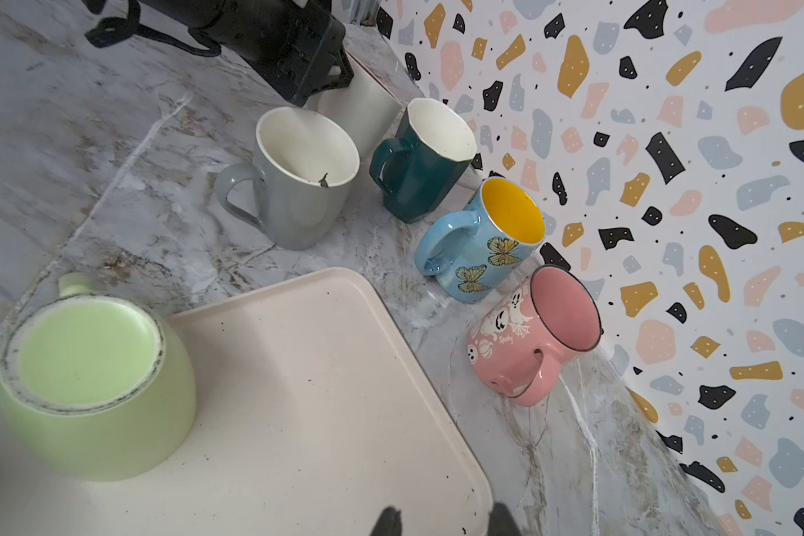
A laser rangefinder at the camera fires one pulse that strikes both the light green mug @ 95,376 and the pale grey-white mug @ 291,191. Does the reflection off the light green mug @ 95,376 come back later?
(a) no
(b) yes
a

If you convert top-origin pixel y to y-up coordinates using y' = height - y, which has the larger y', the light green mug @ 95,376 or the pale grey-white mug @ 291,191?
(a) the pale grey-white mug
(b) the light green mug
a

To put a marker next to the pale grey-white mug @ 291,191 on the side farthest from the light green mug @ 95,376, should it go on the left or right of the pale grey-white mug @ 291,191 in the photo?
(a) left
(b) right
b

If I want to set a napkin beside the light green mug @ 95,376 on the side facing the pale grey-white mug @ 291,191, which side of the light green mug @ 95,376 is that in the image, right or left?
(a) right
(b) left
a

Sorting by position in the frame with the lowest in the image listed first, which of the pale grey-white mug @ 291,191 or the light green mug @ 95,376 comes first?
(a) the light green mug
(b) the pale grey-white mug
a

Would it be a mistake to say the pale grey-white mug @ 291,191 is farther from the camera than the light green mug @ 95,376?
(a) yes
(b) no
b

